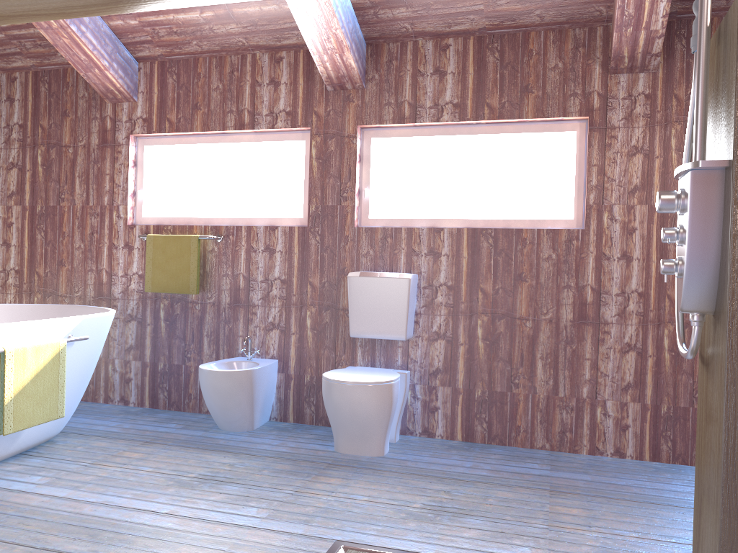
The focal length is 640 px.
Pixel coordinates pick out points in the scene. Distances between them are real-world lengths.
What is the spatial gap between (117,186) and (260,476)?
230cm

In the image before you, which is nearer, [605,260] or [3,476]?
[3,476]

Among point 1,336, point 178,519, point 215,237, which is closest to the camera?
point 178,519

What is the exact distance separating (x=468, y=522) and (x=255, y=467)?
1.05 m

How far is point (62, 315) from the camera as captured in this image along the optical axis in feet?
12.6

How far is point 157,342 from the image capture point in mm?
4060

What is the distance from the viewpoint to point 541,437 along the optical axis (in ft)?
11.0

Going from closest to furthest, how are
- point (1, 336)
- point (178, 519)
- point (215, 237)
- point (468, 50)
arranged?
point (178, 519) < point (1, 336) < point (468, 50) < point (215, 237)

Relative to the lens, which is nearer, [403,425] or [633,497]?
[633,497]

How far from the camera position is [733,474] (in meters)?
1.24

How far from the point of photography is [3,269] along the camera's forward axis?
4428 millimetres

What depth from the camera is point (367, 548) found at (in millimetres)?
2091

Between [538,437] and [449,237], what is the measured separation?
1.16 m

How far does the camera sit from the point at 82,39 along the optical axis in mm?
3630

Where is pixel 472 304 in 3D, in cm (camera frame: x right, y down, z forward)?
(56, 15, 347)

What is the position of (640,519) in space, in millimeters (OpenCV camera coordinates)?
(1034, 927, 2435)

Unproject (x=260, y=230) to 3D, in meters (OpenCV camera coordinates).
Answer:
(-0.65, -0.28, 3.85)

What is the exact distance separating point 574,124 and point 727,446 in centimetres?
244

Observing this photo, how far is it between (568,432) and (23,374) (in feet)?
8.53

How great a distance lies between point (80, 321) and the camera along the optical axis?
10.1 feet

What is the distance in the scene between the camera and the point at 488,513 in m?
2.45

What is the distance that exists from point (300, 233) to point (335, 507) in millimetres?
1763

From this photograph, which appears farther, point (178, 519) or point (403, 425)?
point (403, 425)
